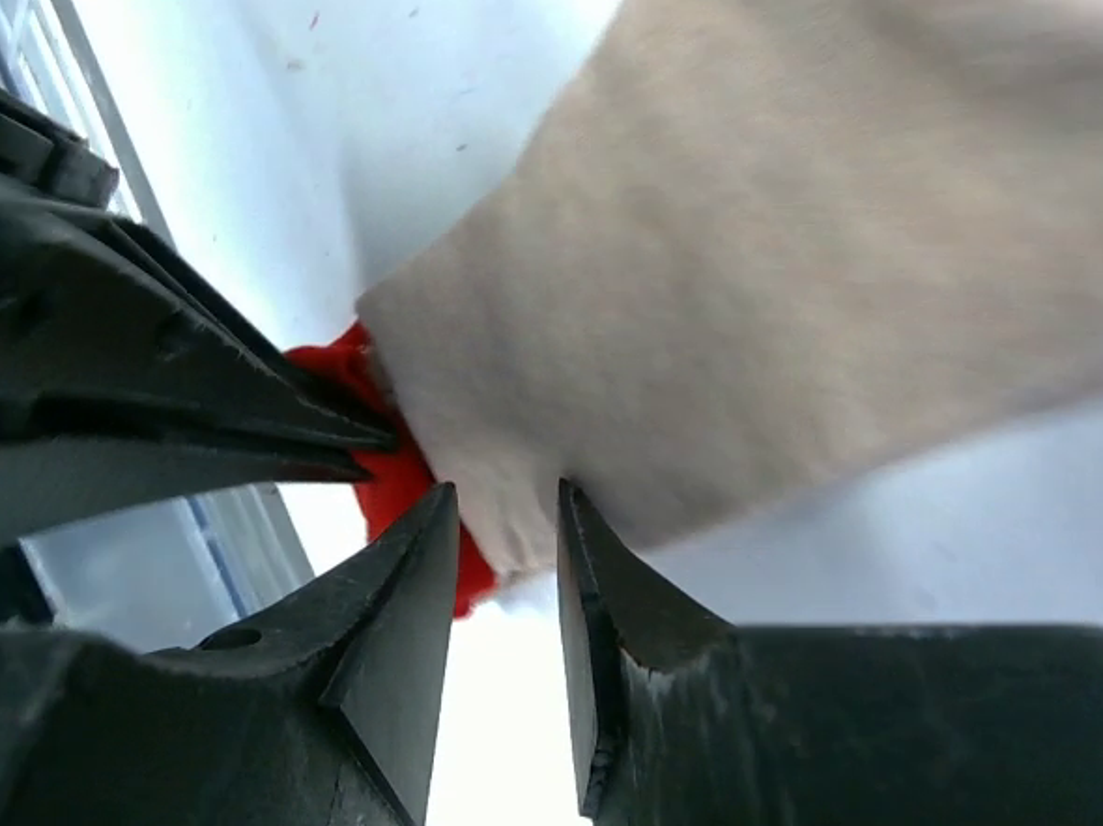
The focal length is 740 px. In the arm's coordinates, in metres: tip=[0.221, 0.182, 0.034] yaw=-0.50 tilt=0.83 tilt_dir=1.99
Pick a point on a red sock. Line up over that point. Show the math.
Red sock: pixel (395, 471)
Going straight down, the gripper lands at: (563, 467)
Offset right in the picture ~ -0.045 m
Offset up in the picture ~ -0.012 m
Picture right, in the arm's axes = (cos(yaw), sin(yaw)) = (cos(-0.50), sin(-0.50)) = (0.878, -0.479)
Picture up, in the arm's axes = (-sin(yaw), cos(yaw)) = (0.479, 0.878)
Move = offset right * picture right + offset up * picture up = -0.045 * (0.878, -0.479) + (-0.012) * (0.479, 0.878) = (-0.045, 0.011) m
New position = tip + move = (0.221, 0.182) + (-0.045, 0.011) = (0.176, 0.193) m
Length of the move = sqrt((-0.045)**2 + 0.011**2) = 0.046 m
Lined up before moving (within 0.02 m)? 0.046 >= 0.02, so no
